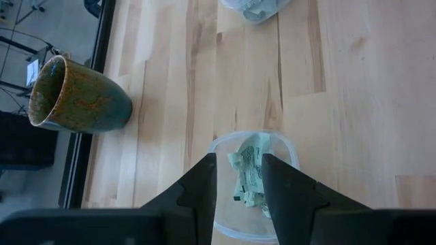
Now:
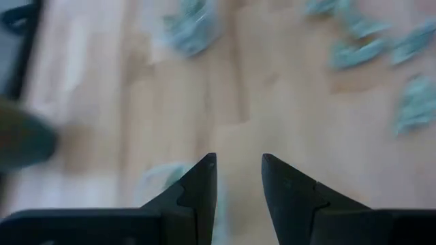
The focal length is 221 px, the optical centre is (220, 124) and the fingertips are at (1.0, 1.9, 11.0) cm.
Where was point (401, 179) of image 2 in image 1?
out of view
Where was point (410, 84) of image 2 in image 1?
out of view
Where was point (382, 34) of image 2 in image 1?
out of view
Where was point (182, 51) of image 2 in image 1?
[252, 18]
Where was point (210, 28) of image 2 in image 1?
out of view
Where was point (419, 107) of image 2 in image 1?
out of view
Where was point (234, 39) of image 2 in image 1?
[312, 0]
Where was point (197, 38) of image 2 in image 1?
[267, 3]
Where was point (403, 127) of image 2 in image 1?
out of view
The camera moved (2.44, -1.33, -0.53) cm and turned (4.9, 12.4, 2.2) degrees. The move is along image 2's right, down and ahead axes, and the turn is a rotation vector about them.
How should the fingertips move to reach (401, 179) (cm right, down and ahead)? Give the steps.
Match in image 1: out of view, so can't triangulate
Depth ≈ 17.9 cm
Right of the camera ≈ 14.9 cm
Down from the camera ≈ 4.5 cm
From the fingertips = (right, down, depth) - fingertips = (14.9, 4.5, 17.9) - (1.0, 1.9, 11.0) = (13.9, 2.6, 6.9) cm
Between the fingers? no
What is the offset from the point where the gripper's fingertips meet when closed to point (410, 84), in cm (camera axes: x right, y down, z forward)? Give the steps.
Match in image 1: out of view, so can't triangulate
Depth ≈ 19.7 cm
Right of the camera ≈ 17.2 cm
Down from the camera ≈ -3.7 cm
From the fingertips = (right, down, depth) - fingertips = (17.2, -3.7, 19.7) - (1.0, 1.9, 11.0) = (16.2, -5.6, 8.7) cm
Between the fingers? no
